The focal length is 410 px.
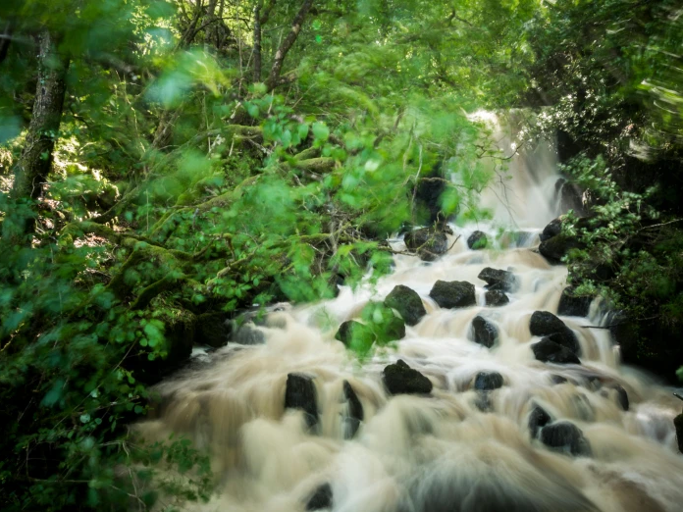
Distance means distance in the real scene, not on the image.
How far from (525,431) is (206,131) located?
17.3ft

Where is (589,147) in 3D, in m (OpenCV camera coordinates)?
(6.50, -2.84, 10.69)

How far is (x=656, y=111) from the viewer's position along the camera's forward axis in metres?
5.67

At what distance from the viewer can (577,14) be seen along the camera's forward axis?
6.86 m

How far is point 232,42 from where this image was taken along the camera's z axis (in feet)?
25.1

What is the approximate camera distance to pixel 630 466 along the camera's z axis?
189 inches

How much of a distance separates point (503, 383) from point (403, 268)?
5.54 meters

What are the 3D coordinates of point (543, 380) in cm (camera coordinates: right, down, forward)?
(303, 187, 614)

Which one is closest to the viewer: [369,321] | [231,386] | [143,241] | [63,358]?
[369,321]

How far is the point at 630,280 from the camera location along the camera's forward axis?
6696mm

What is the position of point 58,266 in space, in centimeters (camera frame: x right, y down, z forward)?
(-212, 8, 310)

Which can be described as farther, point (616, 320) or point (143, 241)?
point (616, 320)

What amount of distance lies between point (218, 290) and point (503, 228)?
2302 mm

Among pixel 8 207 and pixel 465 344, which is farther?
pixel 465 344

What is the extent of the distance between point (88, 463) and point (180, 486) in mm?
636

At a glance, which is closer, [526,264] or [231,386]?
[231,386]

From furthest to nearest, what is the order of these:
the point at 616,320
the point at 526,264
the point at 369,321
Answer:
the point at 526,264 → the point at 616,320 → the point at 369,321

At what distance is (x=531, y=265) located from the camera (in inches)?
395

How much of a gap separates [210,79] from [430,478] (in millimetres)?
4719

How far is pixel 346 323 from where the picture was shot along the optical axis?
6398mm

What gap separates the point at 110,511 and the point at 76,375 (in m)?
1.20

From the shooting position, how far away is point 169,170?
430 cm

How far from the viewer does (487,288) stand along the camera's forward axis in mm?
9358
